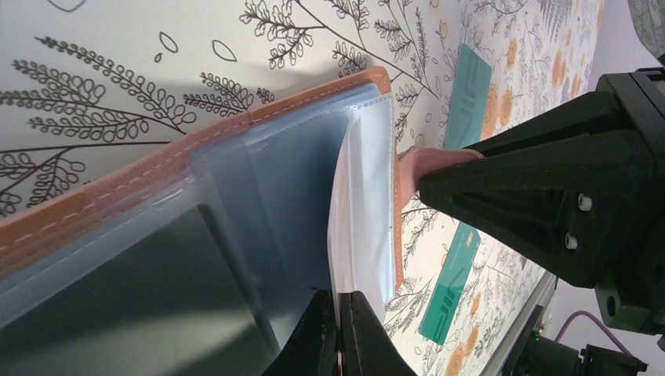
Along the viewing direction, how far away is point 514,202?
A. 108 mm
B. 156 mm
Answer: B
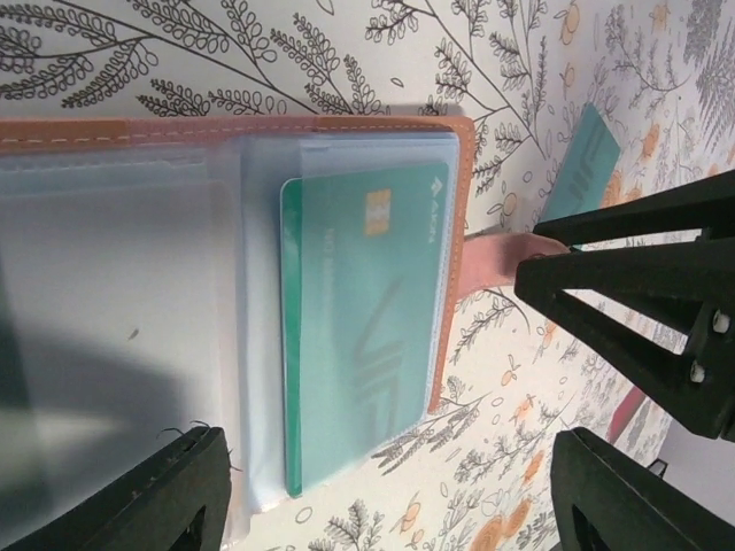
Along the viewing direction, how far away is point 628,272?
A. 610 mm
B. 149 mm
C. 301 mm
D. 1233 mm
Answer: B
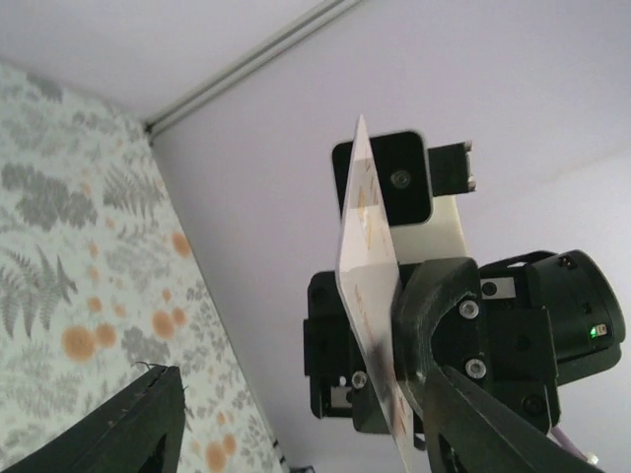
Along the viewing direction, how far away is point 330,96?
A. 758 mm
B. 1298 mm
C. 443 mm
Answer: A
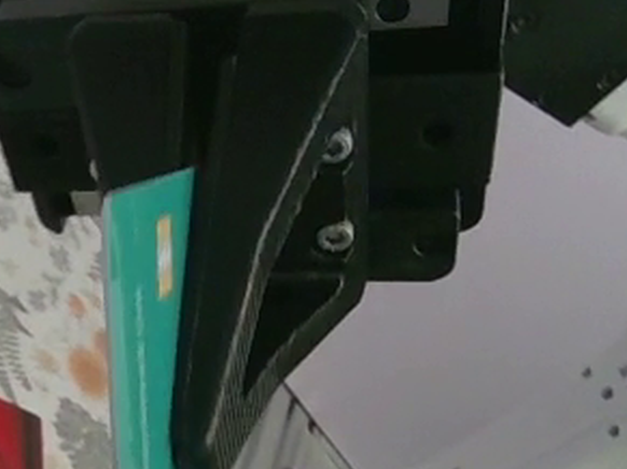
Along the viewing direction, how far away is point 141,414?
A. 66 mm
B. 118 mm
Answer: B
